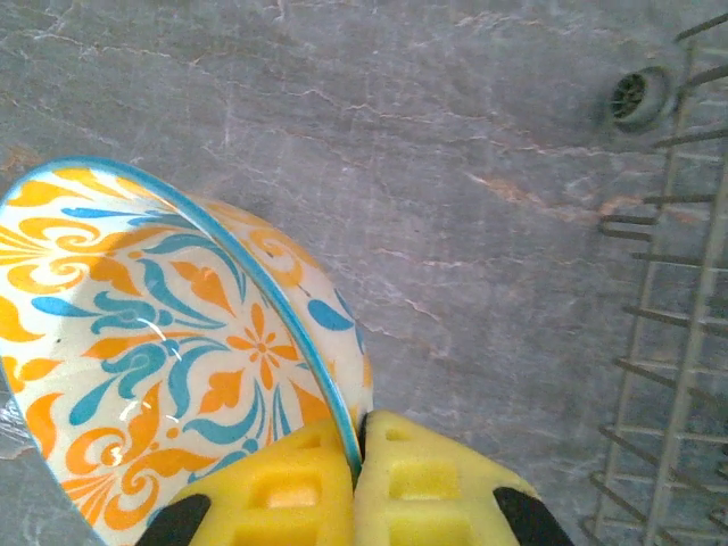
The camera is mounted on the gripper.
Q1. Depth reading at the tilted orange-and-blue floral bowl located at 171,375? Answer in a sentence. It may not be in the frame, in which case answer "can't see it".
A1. The estimated depth of the tilted orange-and-blue floral bowl located at 171,375 from the camera is 15.1cm.

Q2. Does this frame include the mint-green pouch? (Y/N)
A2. N

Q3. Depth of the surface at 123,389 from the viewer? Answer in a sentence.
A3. Seen from the camera, the surface at 123,389 lies at a depth of 14.8cm.

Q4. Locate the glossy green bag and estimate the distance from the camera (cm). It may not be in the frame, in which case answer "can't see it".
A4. can't see it

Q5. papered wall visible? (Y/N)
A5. N

